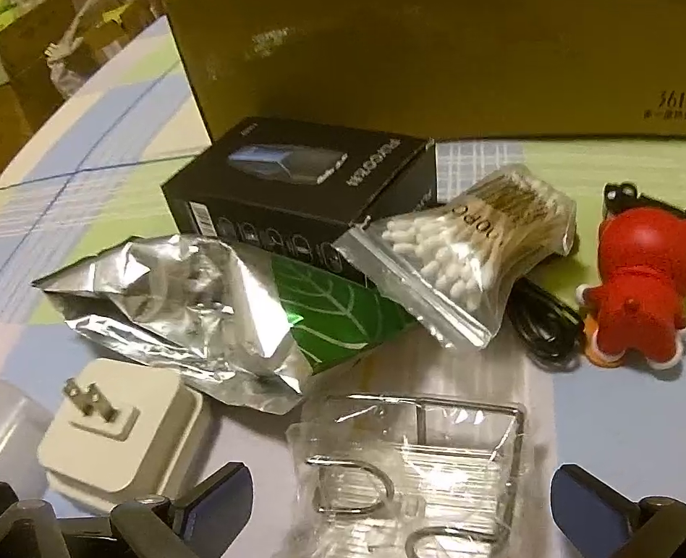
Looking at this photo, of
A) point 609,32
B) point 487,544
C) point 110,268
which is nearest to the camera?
point 487,544

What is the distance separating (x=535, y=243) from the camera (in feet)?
0.669

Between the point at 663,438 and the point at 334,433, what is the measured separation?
12.3 centimetres

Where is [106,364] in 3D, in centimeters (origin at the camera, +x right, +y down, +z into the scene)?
(-10.2, 3.4, 21.5)

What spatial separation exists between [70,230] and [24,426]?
18.0 cm

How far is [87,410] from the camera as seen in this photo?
191mm

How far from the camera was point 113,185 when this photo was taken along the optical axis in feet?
1.292

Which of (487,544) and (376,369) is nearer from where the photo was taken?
(487,544)

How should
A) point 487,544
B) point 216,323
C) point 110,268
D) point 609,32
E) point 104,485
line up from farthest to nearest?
point 609,32 > point 110,268 > point 216,323 > point 104,485 > point 487,544

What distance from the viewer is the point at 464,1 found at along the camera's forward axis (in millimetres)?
266

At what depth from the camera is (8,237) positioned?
0.383 meters

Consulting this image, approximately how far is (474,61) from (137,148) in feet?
0.932

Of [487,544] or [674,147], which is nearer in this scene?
[487,544]

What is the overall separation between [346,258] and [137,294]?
0.327 feet

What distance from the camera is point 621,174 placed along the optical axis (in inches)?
11.41

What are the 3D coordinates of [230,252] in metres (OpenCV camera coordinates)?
(-0.046, -0.011, 0.218)

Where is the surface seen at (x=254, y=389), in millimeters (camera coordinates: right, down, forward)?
(-33, 40, 193)

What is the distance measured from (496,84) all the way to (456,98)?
0.026 metres

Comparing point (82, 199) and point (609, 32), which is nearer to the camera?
point (609, 32)

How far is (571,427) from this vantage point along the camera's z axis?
183mm

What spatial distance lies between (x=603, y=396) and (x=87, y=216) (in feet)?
1.162

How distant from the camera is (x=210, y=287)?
0.731ft

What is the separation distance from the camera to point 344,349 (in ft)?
0.608
